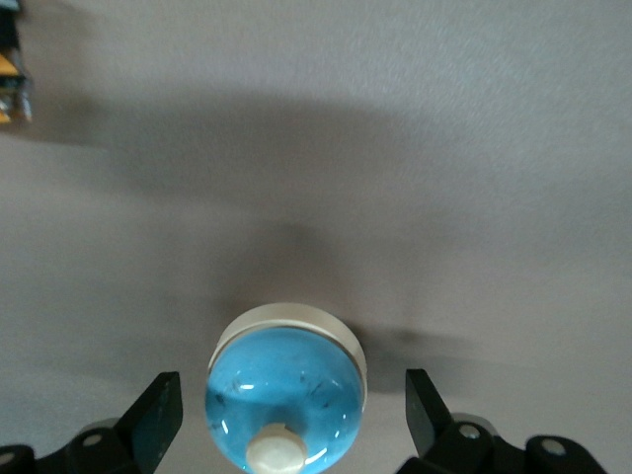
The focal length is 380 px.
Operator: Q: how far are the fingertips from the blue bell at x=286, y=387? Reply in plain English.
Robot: About 41 mm straight-line.
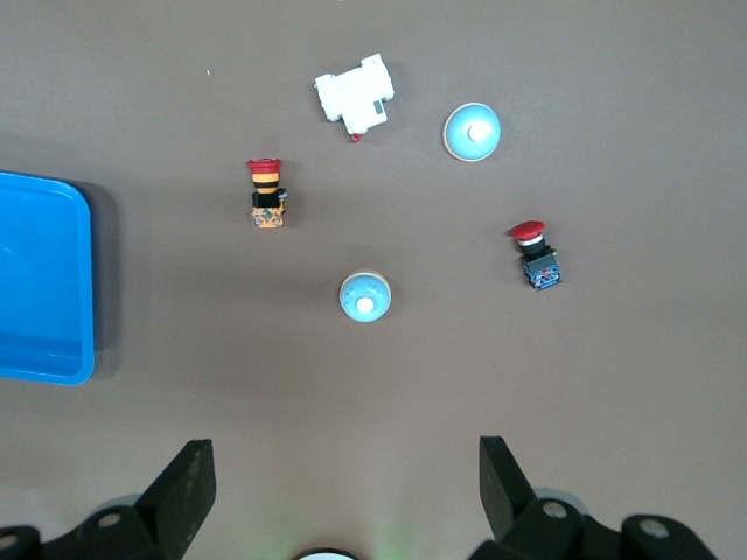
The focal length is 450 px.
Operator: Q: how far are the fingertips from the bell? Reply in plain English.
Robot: About 399 mm straight-line.
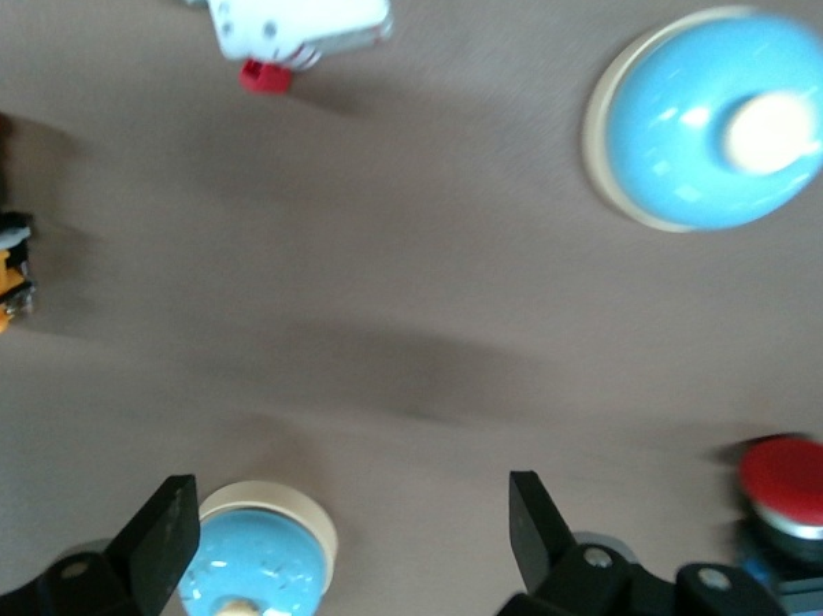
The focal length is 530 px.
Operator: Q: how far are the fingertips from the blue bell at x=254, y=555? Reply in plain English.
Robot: About 65 mm straight-line.
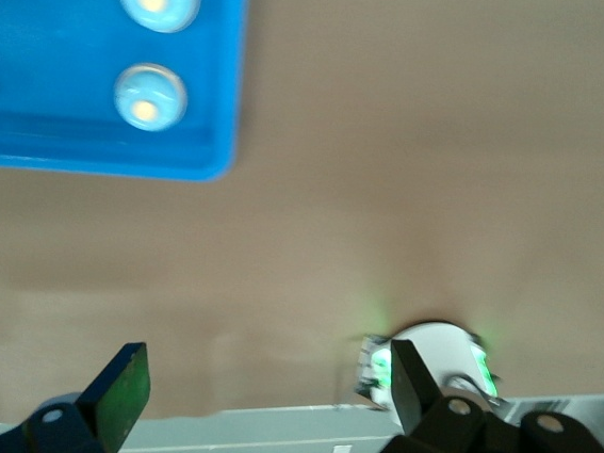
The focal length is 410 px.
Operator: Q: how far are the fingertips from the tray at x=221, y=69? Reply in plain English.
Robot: About 315 mm straight-line.
